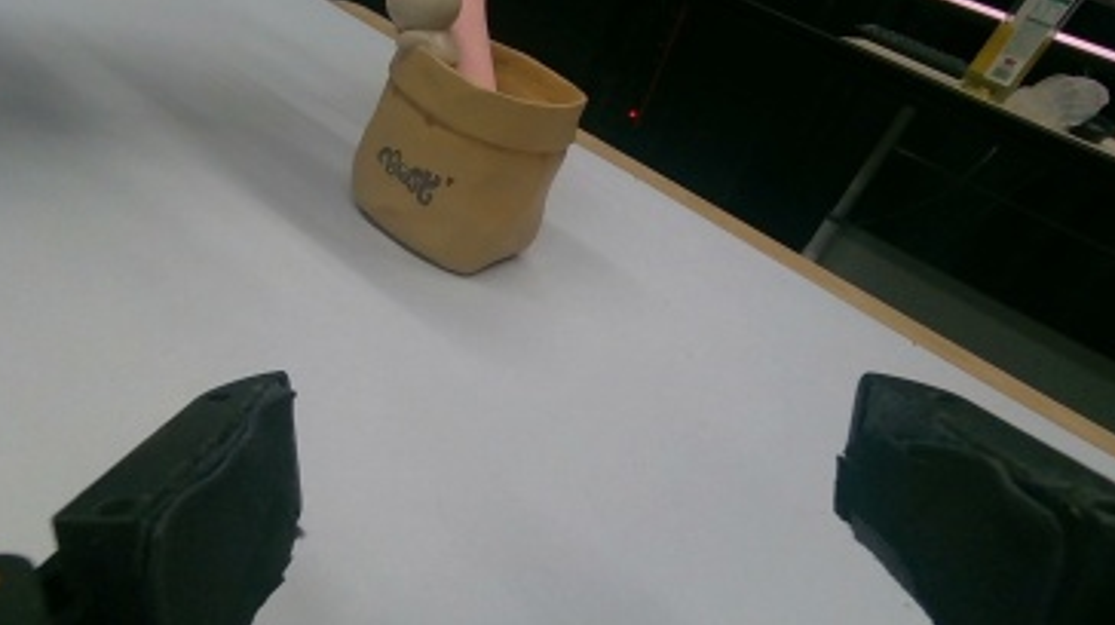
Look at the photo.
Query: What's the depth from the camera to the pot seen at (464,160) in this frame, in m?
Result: 0.25 meters
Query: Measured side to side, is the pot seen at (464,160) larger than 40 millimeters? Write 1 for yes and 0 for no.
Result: 1
